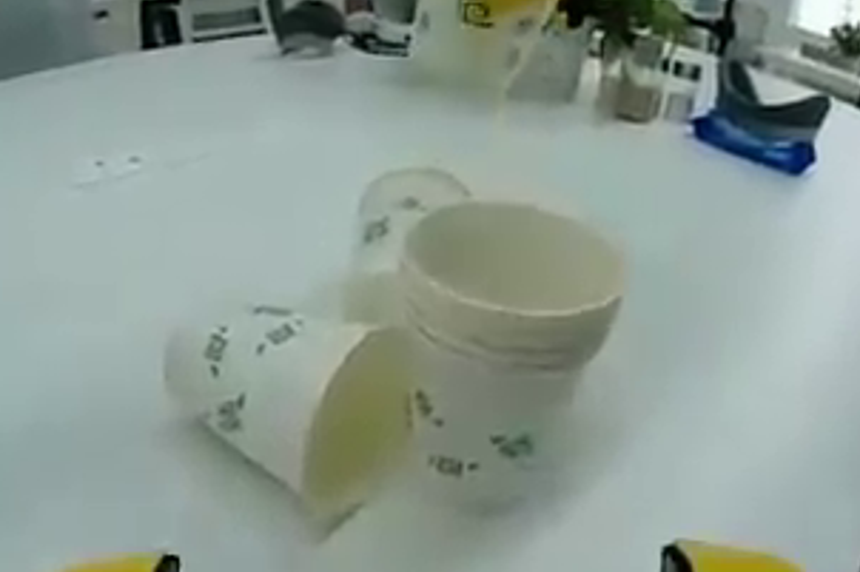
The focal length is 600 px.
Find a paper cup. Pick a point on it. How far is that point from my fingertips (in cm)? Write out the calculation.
Where the fingertips would meet: at (403, 510), depth ≈ 12.4 cm
Paper cup: at (303, 394), depth ≈ 19.5 cm
Ahead = object depth − fingertip depth = 19.5 − 12.4 = 7.1 cm
Right of the fingertips ≈ -3.5 cm
Down from the fingertips ≈ -1.2 cm
Distance = √(ahead² + right² + down²) = √(7.1² + (-3.5)² + (-1.2)²) = 8.0 cm
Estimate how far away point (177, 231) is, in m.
0.398
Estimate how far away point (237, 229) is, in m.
0.409
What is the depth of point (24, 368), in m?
0.263
